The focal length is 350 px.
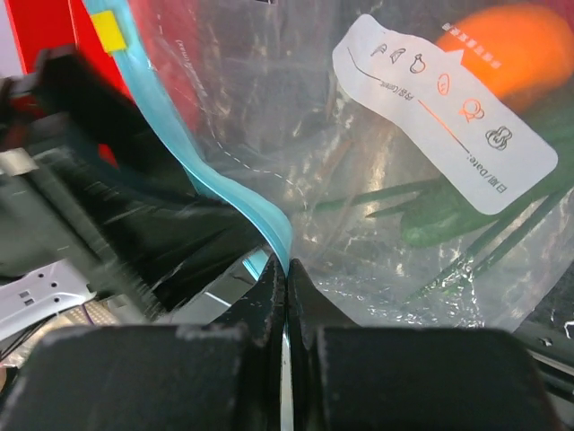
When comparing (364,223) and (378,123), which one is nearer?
(378,123)

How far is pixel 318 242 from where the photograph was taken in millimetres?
404

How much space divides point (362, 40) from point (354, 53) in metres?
0.01

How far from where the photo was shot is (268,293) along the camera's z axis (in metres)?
0.10

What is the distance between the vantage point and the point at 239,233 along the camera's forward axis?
0.17 metres

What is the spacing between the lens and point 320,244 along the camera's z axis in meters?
0.40

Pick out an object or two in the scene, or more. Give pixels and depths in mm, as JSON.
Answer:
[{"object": "white label", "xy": [439, 108], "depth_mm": 296}, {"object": "orange fruit", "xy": [520, 49], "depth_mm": 250}]

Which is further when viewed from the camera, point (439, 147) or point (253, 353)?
point (439, 147)

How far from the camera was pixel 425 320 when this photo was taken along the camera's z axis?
361 mm

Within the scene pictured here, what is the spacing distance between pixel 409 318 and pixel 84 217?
1.085ft

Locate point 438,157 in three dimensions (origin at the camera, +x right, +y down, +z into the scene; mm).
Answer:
(130, -54, 309)

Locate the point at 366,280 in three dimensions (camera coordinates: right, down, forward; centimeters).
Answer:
(8.4, 6.7, 38.7)

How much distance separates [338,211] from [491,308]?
168 millimetres

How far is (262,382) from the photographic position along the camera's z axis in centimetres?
5.0

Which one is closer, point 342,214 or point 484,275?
point 484,275

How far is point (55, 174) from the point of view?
0.409 feet

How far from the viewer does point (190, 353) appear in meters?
0.03

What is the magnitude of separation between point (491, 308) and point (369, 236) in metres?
0.13
